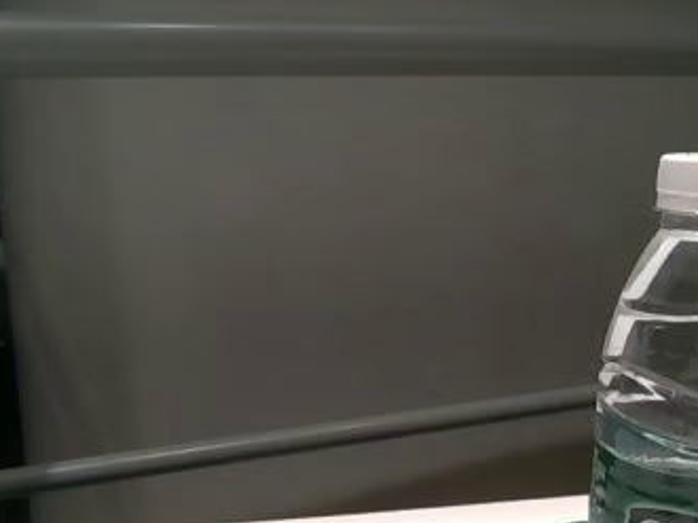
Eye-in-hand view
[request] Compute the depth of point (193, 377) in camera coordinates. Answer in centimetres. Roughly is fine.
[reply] 90 cm
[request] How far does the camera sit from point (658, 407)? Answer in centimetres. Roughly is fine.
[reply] 27 cm
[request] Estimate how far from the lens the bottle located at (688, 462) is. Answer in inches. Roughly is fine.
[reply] 10 in
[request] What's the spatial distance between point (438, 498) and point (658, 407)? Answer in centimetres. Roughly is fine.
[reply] 81 cm
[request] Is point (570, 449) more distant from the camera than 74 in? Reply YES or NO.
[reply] NO
